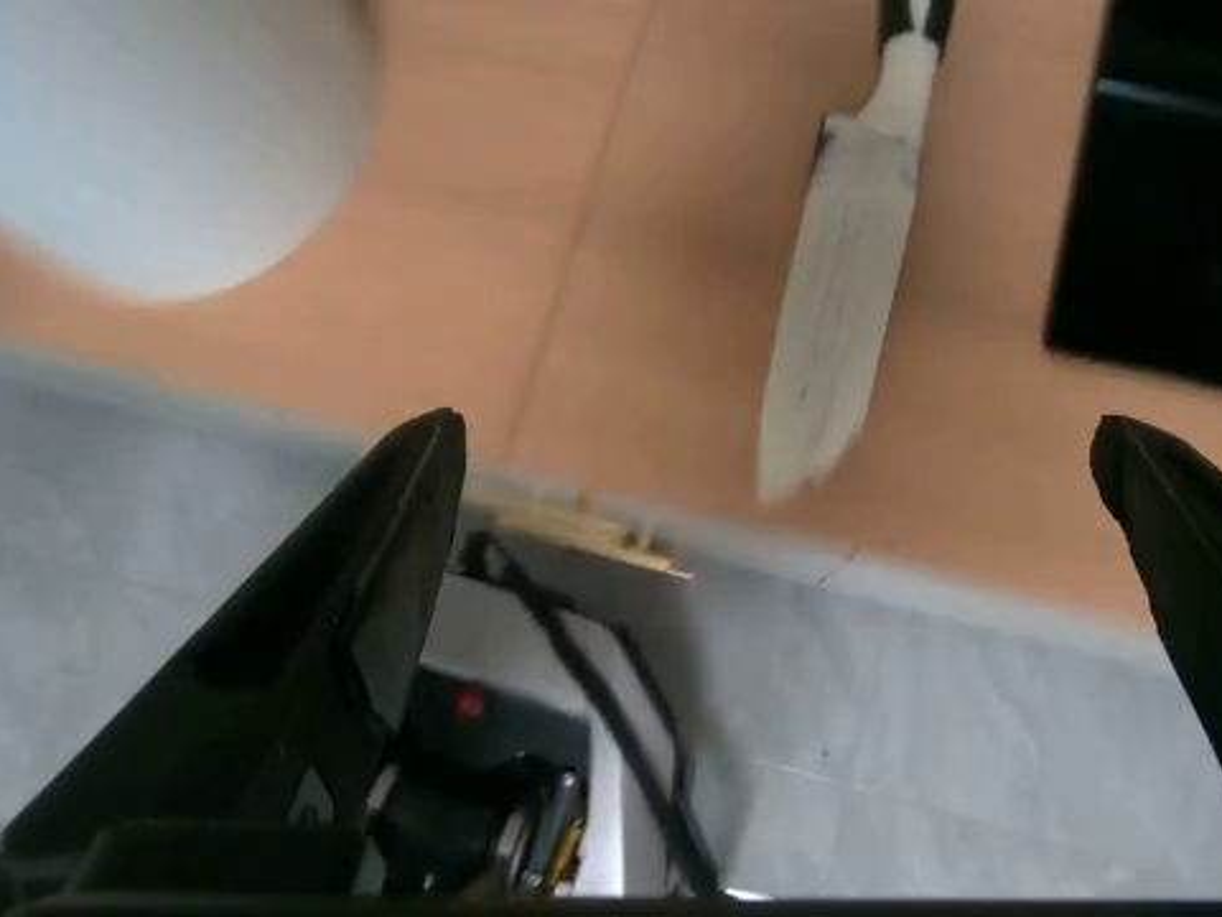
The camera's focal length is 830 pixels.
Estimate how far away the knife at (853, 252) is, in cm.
30.0
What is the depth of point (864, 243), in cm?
30.6
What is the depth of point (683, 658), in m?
1.019
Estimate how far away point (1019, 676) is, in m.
0.982
